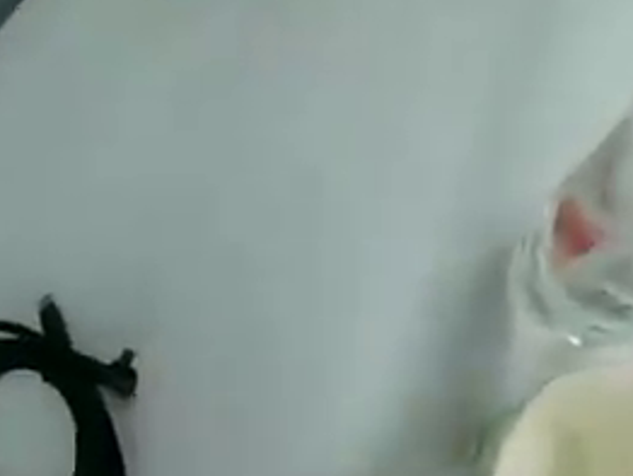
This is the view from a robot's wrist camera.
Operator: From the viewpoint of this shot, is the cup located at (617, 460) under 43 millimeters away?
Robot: No
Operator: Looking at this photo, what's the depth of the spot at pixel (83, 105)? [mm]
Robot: Approx. 247 millimeters
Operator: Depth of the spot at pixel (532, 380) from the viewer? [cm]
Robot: Approx. 18.7 centimeters
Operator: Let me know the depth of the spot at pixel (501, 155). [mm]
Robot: Approx. 224 millimeters
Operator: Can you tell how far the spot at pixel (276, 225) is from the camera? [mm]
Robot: Approx. 217 millimeters
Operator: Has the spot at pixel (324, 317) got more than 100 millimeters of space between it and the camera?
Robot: Yes
